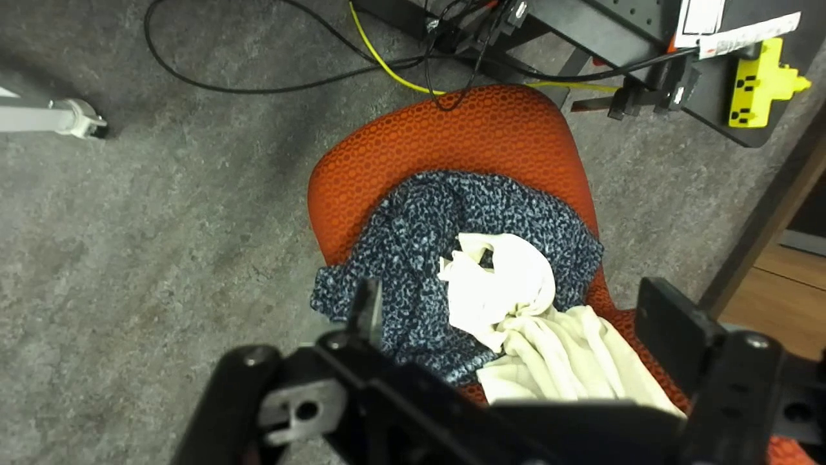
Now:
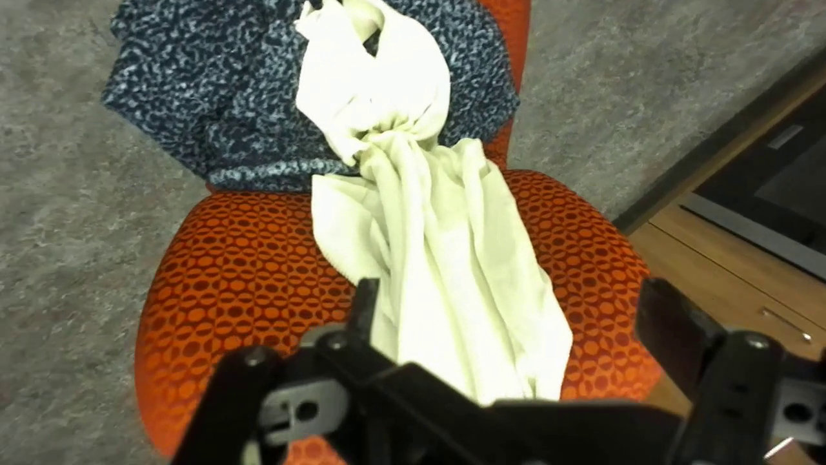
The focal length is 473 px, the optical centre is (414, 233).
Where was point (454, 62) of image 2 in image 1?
[548, 250]
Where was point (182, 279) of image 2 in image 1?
out of view
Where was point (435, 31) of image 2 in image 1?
[528, 237]
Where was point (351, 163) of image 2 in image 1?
[498, 350]
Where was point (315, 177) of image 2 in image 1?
[478, 371]
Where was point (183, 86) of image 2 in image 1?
hidden
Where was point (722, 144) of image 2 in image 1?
[796, 172]
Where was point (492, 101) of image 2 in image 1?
[583, 259]
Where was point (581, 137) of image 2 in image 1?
[657, 212]
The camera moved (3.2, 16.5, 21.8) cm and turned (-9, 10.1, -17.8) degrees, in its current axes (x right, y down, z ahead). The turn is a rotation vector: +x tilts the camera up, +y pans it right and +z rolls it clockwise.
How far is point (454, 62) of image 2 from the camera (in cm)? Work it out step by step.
Match in image 1: (548, 250)
Lens distortion: small
Without the rotation = (548, 250) rotated by (9, -10.1, 17.8) degrees = (463, 203)
Shift in y = 203 - 62 = 141 px
Pixels from centre = 203 - 233 = -30 px
Depth = (focal length * move down - pixels from centre * move ahead) / shift = (473 * 16.5 - (-30) * 21.8) / 141 = (7804.5 - (-654)) / 141 = 8458.5 / 141 = 60.0 cm
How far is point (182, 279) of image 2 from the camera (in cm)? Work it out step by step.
Match in image 1: out of view, so can't triangulate
Depth ≈ 41.7 cm
